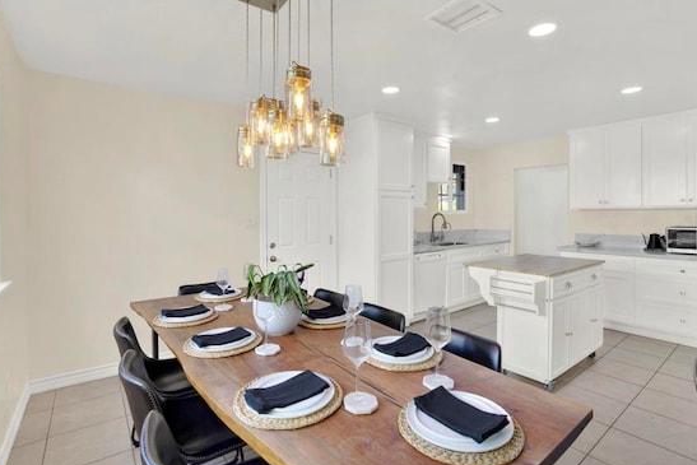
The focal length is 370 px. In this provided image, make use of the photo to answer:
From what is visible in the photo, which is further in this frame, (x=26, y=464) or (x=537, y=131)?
(x=537, y=131)

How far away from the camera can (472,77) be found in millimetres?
2948

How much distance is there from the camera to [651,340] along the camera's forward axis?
3870 mm

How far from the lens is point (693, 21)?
2.07 meters

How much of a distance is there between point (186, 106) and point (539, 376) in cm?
378

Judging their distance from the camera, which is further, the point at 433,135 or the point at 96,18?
the point at 433,135

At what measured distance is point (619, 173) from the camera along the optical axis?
4.36m

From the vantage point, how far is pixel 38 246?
2.86 meters

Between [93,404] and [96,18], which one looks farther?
[93,404]

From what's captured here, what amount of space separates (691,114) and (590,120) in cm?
89

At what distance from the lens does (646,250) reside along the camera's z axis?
13.9 feet

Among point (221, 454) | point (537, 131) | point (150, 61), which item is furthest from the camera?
point (537, 131)

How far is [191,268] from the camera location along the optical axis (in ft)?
11.5

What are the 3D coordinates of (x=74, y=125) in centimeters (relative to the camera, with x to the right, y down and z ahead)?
(-221, -87, 297)

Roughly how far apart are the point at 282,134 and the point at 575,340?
282 centimetres

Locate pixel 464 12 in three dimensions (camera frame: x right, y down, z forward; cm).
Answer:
(64, -122, 200)

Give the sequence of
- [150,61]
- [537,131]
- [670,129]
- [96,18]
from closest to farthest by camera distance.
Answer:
[96,18] < [150,61] < [670,129] < [537,131]

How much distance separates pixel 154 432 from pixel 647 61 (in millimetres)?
3600

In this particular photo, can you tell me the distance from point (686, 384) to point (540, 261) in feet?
4.53

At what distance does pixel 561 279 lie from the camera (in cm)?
281

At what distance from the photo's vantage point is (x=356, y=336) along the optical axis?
123 cm

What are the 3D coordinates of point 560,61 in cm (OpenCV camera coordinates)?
(154, -124, 264)

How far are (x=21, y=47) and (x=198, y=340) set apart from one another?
241cm
